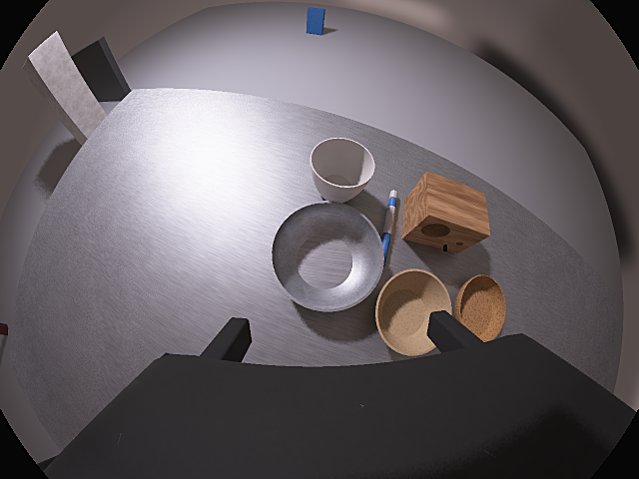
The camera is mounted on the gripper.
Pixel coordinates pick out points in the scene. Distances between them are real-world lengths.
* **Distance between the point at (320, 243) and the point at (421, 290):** 0.129 metres
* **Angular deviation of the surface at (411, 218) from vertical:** 0 deg
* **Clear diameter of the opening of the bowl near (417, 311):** 0.085 metres
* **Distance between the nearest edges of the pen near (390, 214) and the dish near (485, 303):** 0.103 metres
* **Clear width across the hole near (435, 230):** 0.034 metres
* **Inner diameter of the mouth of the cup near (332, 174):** 0.068 metres
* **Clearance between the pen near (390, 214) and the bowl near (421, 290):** 0.018 metres
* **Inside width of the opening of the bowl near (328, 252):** 0.110 metres
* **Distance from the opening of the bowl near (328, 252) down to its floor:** 0.035 metres
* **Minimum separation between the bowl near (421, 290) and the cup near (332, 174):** 0.096 metres
